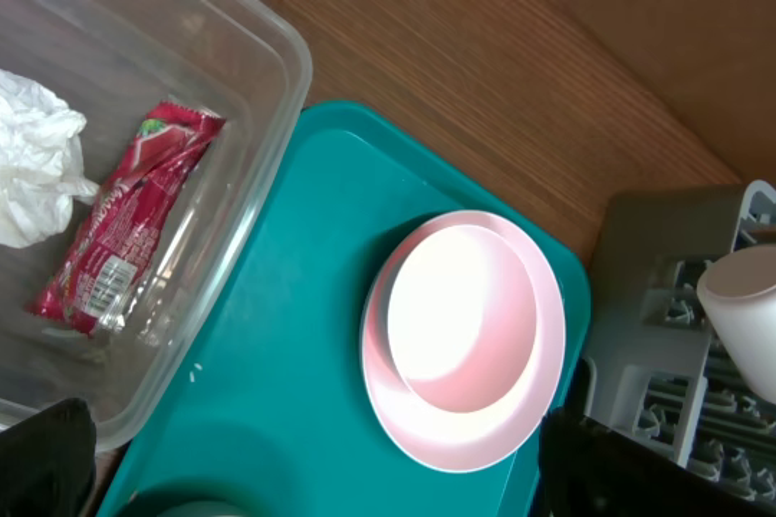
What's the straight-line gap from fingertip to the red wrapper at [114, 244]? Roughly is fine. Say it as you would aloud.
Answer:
one hundred eighty-seven millimetres
